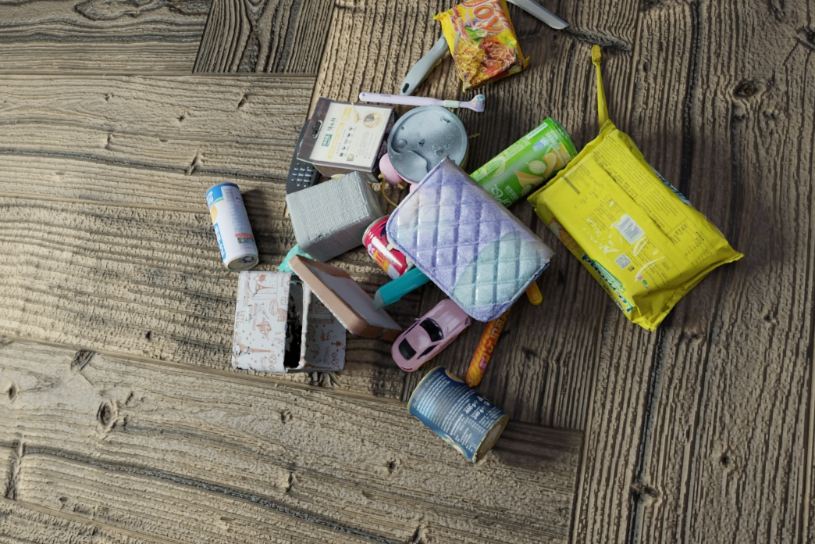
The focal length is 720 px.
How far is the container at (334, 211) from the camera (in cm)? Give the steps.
Opposite edges: (294, 232), (379, 201)
Actual size parallel to the image plane ~ 13.2 cm
Apparent size = sqrt((379 - 294)**2 + (232 - 201)**2) = 90 px
Depth = focal length * actual size / apparent size = 720 * 13.2 / 90 = 105.6 cm
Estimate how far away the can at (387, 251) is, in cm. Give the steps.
Opposite edges: (371, 223), (399, 276)
Actual size parallel to the image plane ~ 8.5 cm
Apparent size = sqrt((399 - 371)**2 + (276 - 223)**2) = 60 px
Depth = focal length * actual size / apparent size = 720 * 8.5 / 60 = 102.0 cm
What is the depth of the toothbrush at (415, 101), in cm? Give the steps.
Opposite edges: (361, 101), (484, 103)
Actual size parallel to the image plane ~ 18.4 cm
Apparent size = sqrt((484 - 361)**2 + (103 - 101)**2) = 123 px
Depth = focal length * actual size / apparent size = 720 * 18.4 / 123 = 107.7 cm
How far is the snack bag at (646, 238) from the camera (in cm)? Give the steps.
Opposite edges: (568, 163), (690, 290)
Actual size parallel to the image plane ~ 22.5 cm
Apparent size = sqrt((690 - 568)**2 + (290 - 163)**2) = 176 px
Depth = focal length * actual size / apparent size = 720 * 22.5 / 176 = 92.0 cm
